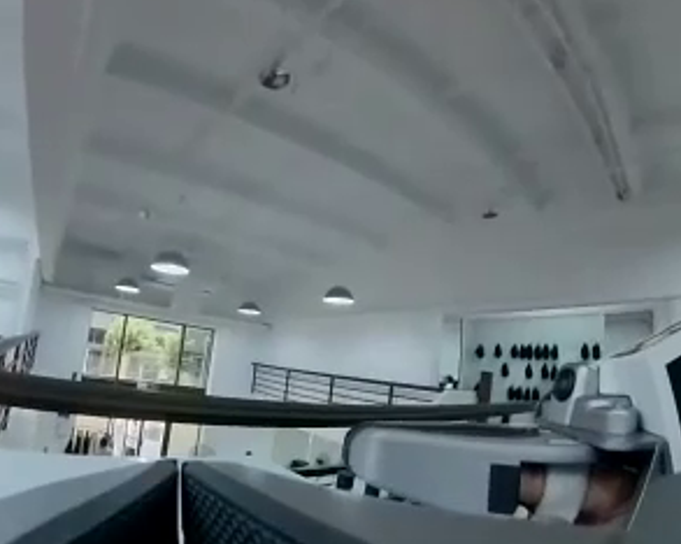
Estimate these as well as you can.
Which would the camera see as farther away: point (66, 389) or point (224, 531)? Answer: Point (66, 389)
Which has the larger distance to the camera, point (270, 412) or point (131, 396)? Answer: Point (270, 412)
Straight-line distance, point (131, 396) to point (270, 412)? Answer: 15.8 inches
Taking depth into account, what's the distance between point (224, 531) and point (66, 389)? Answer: 31.9 inches
